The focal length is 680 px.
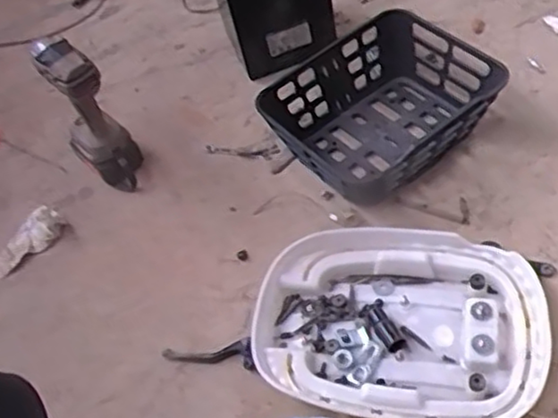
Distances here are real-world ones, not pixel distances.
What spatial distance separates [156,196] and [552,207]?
2.005ft

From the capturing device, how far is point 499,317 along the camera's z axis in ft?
2.85

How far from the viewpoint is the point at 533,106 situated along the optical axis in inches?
44.36

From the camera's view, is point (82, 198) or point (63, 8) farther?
point (63, 8)

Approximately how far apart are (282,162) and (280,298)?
272mm

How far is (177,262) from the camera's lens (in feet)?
3.32

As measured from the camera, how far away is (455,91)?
112.6cm

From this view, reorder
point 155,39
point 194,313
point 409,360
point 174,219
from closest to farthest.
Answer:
point 409,360 < point 194,313 < point 174,219 < point 155,39

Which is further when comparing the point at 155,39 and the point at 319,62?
the point at 155,39

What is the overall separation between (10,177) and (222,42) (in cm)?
45.4

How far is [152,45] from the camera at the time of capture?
1.27m

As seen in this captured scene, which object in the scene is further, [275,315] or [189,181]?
[189,181]

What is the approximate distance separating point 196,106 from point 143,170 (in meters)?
0.15

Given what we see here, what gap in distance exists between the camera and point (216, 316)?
94.8 cm

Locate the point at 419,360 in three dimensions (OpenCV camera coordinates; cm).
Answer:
(17.7, 19.0, 84.7)

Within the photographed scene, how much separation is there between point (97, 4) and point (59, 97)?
232mm

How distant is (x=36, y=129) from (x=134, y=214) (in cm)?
29.9

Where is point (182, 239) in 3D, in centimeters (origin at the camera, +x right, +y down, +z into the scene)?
(-14.6, 4.7, 103.5)

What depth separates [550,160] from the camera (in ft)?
3.42

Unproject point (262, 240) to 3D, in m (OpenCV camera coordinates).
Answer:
(-0.025, 0.048, 1.019)

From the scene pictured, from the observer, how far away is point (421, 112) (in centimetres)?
113.3

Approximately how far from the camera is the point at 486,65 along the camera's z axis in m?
1.08

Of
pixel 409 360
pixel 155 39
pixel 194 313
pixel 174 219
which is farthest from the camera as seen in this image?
pixel 155 39
